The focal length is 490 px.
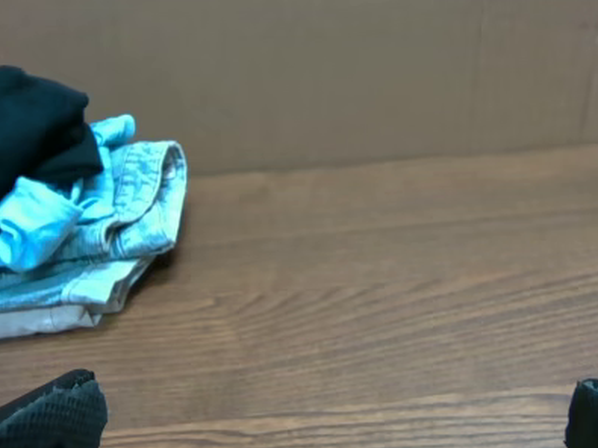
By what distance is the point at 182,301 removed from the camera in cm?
40.8

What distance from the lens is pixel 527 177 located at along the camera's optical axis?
21.20 inches

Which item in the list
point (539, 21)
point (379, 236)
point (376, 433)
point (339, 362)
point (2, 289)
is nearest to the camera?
point (376, 433)

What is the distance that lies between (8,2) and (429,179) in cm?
49.6

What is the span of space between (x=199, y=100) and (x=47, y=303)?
0.307 metres

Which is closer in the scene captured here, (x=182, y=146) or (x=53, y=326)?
(x=53, y=326)

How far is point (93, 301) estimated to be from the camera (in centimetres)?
36.8

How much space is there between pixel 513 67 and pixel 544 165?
12.2 cm

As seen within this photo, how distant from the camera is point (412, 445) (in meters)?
0.269

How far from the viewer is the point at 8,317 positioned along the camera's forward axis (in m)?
0.378

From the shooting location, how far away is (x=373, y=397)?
30.2 centimetres

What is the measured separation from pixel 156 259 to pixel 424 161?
13.31 inches

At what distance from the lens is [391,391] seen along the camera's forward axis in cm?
30.3

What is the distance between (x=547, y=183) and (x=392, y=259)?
22.4cm

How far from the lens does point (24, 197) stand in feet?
1.192

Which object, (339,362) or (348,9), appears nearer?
(339,362)

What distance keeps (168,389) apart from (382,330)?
0.150m

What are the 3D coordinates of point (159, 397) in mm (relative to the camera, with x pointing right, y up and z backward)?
(-88, -111, -322)

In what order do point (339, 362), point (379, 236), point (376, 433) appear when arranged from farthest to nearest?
point (379, 236) > point (339, 362) > point (376, 433)

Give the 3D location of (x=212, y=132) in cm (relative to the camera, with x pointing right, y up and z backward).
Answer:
(-10.4, 11.2, -61.0)

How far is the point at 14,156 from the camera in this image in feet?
1.241

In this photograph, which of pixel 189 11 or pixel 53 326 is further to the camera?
pixel 189 11

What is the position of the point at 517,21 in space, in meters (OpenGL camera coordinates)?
(0.247, 0.229, -0.537)
